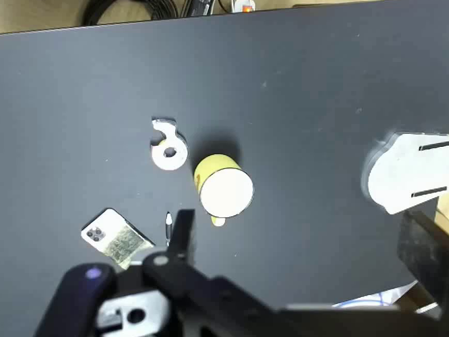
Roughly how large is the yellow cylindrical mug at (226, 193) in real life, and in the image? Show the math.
True size ≈ 11.5 cm
Opposite edges: (203, 159), (240, 213)
Size in pixels = √((240 − 203)² + (213 − 159)²) = 65 px
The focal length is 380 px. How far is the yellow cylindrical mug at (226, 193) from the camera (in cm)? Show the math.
Distance = focal length × true size / size in pixels = 380 × 11.5 / 65 = 67.2 cm
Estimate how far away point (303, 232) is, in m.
0.837
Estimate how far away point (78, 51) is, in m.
0.573
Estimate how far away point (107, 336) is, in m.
0.108
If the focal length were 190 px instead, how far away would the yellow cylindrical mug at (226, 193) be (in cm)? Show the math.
Distance = focal length × true size / size in pixels = 190 × 11.5 / 65 = 33.6 cm
